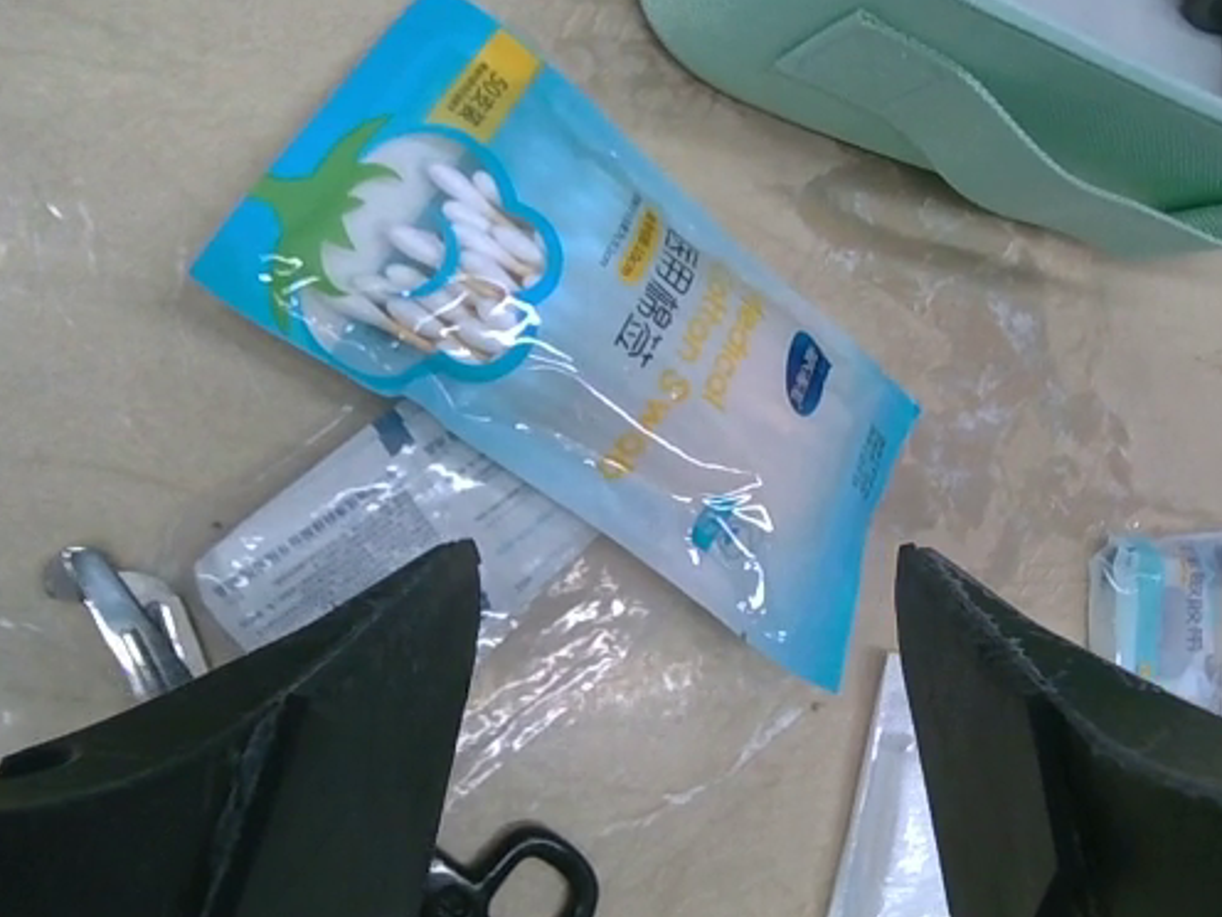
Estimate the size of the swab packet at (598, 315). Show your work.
True span ≈ 17.2 cm
Edges: (306, 125), (878, 498)
Apparent span = √((878 - 306)² + (498 - 125)²) = 683 px
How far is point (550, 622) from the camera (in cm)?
23.3
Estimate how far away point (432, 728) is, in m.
0.12
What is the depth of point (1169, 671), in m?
0.33
